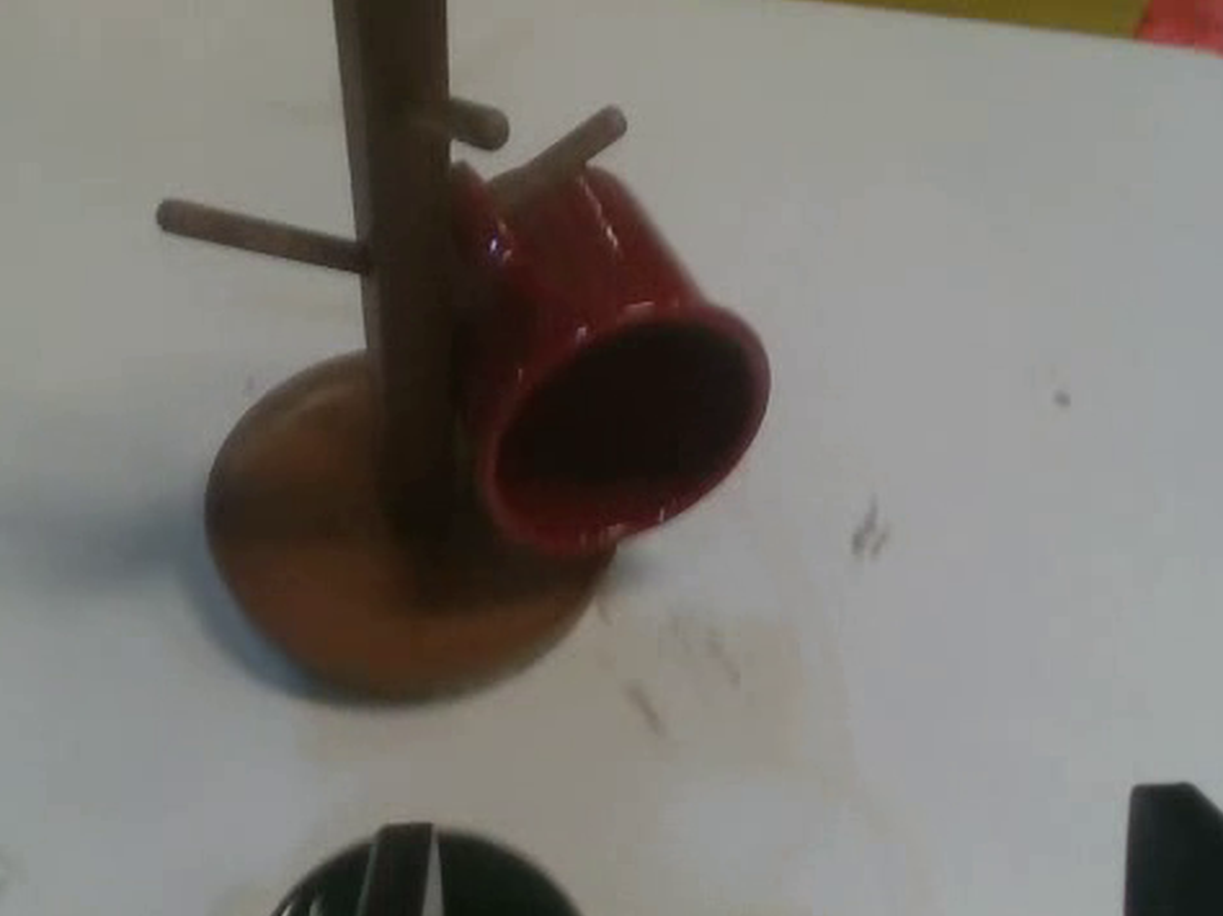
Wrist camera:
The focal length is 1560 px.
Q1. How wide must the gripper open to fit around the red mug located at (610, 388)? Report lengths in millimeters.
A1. Maybe 94 millimeters.

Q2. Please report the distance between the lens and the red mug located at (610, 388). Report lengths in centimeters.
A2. Its depth is about 52.9 centimeters.

